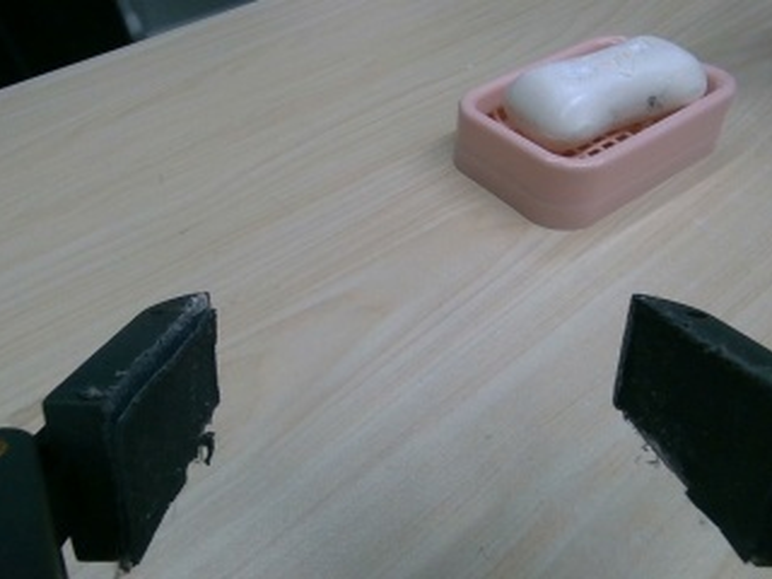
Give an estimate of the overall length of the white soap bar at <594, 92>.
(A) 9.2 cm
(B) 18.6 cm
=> (A)
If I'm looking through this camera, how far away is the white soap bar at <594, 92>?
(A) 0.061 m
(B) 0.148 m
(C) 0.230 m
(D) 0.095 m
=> (C)
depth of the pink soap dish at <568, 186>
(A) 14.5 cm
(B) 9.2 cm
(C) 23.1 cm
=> (C)
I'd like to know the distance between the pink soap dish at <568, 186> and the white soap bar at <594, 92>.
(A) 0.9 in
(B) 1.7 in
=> (B)
